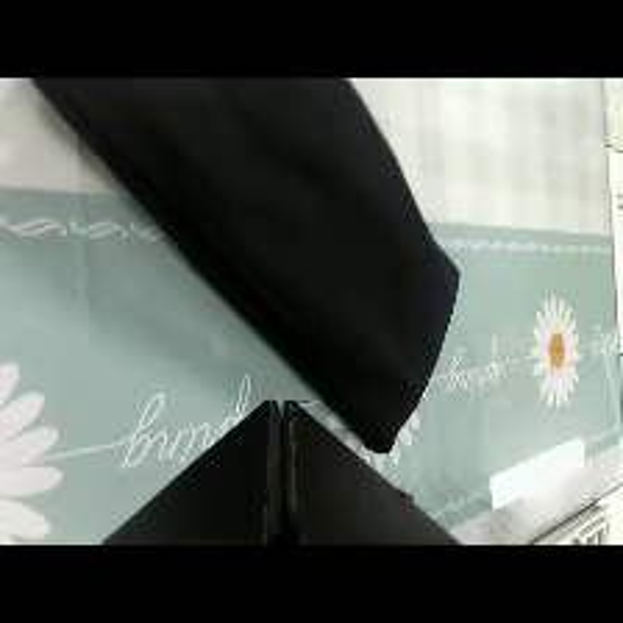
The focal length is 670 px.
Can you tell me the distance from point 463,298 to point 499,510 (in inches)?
7.84

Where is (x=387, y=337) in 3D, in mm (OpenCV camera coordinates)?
(69, 11, 475)

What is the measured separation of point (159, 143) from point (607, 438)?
2.172 feet

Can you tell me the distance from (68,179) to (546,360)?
1.730 feet

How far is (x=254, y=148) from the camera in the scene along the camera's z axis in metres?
0.40

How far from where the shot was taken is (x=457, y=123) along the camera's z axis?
0.59 meters

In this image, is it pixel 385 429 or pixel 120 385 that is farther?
pixel 385 429

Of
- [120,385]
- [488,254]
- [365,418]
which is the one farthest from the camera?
[488,254]

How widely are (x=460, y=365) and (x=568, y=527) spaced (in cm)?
25.0

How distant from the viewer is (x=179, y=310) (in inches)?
14.92

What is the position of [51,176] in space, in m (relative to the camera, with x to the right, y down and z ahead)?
(-0.118, -0.072, 0.330)

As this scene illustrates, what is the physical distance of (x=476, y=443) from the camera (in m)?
0.59

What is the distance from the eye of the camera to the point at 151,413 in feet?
1.19

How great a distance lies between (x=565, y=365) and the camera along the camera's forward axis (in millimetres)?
719

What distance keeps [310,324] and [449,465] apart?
0.701 ft

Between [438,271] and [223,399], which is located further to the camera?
[438,271]

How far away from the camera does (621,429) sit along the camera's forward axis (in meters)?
0.82

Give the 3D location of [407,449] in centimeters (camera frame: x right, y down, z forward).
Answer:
(9.1, 9.9, 52.0)

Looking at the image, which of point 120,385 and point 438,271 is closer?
point 120,385

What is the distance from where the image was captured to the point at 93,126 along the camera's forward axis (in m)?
0.34

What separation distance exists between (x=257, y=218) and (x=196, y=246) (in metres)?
0.04

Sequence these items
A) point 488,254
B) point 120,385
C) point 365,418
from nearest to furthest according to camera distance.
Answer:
point 120,385
point 365,418
point 488,254

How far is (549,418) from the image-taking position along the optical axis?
68.7cm
